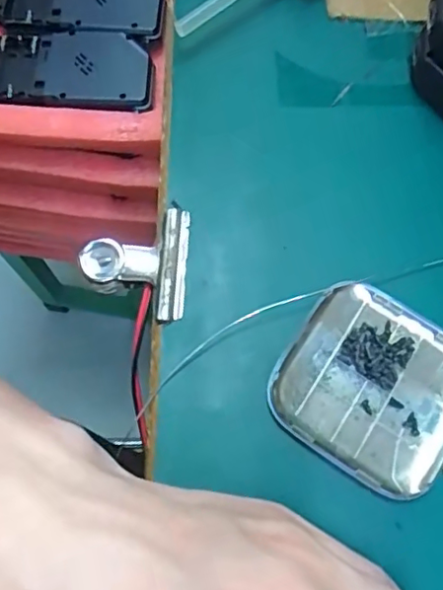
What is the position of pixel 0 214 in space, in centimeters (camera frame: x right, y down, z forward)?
(-17.4, -6.4, 46.9)

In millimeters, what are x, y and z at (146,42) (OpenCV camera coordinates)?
(-52, -176, 405)

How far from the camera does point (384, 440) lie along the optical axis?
236 millimetres

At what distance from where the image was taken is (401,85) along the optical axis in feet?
0.95

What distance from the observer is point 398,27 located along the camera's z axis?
0.30 metres

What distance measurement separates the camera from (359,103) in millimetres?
285

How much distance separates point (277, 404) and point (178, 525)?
0.07 metres

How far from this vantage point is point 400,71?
11.41 inches

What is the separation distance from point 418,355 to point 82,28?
310mm

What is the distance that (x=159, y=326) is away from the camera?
250mm

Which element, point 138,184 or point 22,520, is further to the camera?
point 138,184

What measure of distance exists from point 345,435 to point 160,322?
8.8cm

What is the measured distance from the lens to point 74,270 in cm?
98.4

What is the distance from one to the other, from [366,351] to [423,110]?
0.12 meters

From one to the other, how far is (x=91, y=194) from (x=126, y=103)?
8.2 centimetres

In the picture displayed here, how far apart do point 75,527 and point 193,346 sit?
90 mm

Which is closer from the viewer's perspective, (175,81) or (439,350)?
(439,350)

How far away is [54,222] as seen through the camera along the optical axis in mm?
462

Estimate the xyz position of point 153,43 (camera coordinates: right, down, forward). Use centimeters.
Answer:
(-4.7, -17.6, 40.5)

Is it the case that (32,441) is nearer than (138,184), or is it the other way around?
(32,441)

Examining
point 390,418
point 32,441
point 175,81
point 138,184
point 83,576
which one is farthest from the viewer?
point 138,184

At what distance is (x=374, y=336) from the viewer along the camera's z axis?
0.25 metres

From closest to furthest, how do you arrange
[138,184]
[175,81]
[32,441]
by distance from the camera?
[32,441], [175,81], [138,184]
